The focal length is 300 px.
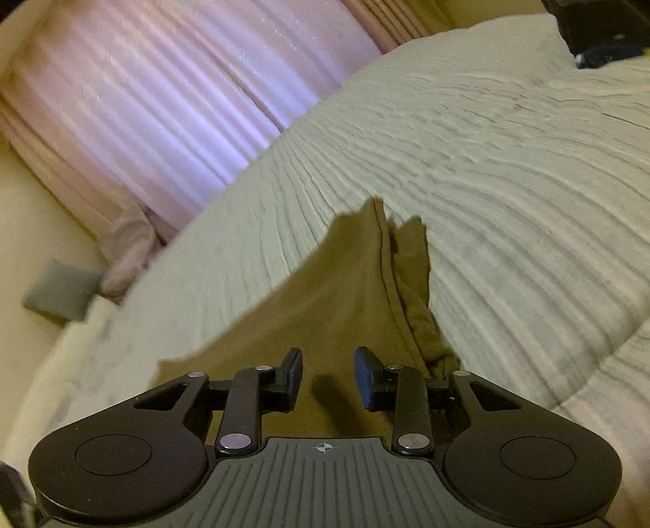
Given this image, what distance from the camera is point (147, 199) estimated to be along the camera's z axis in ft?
4.970

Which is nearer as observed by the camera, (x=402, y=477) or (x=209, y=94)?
(x=402, y=477)

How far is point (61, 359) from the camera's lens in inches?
36.85

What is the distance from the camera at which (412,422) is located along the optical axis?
0.200ft

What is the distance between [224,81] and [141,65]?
511 mm

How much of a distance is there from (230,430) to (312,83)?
68.21 inches

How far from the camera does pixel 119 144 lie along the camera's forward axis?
1325 millimetres

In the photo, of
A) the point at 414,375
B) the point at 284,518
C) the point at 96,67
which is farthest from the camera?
the point at 96,67

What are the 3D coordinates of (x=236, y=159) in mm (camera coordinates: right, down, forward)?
(-419, -644, 1534)

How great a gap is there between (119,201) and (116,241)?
246 mm

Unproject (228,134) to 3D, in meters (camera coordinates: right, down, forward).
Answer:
(-0.458, -0.773, 1.461)

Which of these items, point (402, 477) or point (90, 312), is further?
point (90, 312)

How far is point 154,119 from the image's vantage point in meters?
1.318

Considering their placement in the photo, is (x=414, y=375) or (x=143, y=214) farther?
(x=143, y=214)

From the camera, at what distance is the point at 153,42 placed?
108.0cm

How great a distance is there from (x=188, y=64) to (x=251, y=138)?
1.910ft

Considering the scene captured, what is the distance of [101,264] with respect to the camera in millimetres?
1531

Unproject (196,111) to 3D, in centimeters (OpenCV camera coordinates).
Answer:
(-62.7, -89.2, 136.1)

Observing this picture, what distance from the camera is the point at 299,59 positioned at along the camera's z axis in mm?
1322

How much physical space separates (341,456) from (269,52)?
1.760 meters

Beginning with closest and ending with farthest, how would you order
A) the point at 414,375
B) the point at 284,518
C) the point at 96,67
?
the point at 284,518
the point at 414,375
the point at 96,67

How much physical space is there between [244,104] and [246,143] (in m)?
0.228

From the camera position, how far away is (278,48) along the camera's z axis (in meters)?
1.270
